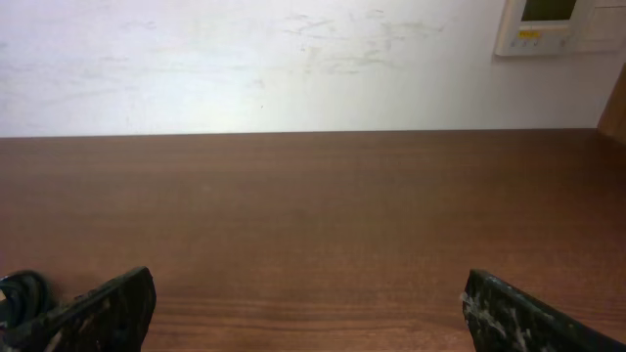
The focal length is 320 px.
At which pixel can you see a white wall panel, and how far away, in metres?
(558, 23), 0.521 metres

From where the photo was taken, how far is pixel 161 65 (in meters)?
0.561

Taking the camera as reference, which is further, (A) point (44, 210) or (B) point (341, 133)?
(B) point (341, 133)

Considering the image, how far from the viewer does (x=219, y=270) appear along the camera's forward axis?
32.3 centimetres

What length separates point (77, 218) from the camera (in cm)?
40.0

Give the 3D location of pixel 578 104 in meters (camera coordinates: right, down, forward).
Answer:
(0.511, -0.134, 0.599)

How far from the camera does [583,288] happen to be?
295mm

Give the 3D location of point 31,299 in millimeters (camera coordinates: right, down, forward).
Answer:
(-228, 103, 258)

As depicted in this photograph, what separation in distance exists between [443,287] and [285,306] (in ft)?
0.492

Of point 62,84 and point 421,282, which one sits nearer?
point 421,282

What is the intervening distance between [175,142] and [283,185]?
265mm

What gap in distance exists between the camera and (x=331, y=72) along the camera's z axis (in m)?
0.570

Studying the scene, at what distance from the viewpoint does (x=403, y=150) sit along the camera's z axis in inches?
21.73

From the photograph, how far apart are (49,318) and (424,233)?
35.7 centimetres

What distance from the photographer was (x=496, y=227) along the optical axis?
0.373 metres

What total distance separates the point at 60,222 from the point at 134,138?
0.261 metres

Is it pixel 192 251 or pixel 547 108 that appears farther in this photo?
pixel 547 108

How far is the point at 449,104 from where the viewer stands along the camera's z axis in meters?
0.599
